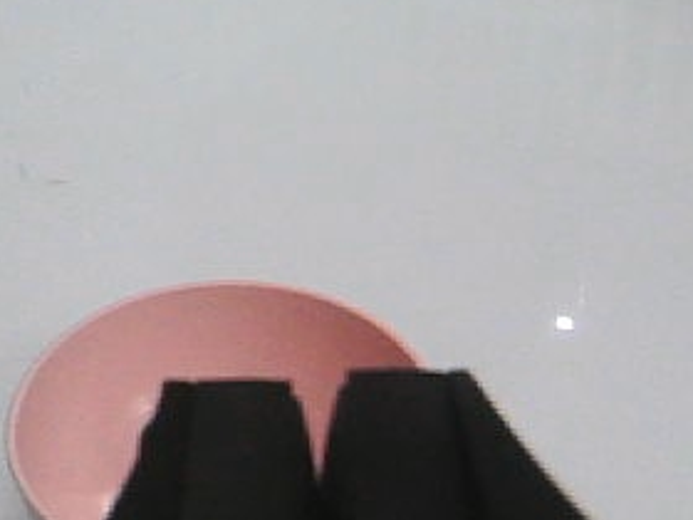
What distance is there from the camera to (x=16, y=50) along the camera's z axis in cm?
72.3

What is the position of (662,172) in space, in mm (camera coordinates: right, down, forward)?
(163, -46, 640)

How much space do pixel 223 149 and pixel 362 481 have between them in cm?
54.5

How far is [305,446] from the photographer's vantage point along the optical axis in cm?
10.3

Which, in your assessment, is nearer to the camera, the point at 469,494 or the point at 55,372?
the point at 469,494

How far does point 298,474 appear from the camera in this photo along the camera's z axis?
0.325 ft

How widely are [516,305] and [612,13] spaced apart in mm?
341

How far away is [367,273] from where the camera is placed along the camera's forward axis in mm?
551

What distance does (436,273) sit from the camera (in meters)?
0.554

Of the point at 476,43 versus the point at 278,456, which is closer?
the point at 278,456

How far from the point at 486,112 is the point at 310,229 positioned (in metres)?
0.159

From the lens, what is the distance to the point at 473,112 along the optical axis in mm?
684

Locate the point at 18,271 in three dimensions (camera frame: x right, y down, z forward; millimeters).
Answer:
(-145, 5, 537)

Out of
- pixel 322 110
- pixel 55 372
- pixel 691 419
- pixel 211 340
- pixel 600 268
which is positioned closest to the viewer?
pixel 55 372

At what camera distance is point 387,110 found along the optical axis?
0.682 metres

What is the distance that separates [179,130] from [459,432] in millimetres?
561

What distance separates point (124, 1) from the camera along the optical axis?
2.605 feet

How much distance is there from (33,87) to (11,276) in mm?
187

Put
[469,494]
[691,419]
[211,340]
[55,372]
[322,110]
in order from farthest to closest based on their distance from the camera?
[322,110]
[691,419]
[211,340]
[55,372]
[469,494]

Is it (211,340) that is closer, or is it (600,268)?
(211,340)

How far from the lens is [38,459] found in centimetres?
39.5

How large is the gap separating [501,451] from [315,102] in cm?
59.5

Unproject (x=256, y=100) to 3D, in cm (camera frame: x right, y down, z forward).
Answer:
(-5.1, -9.0, 68.3)
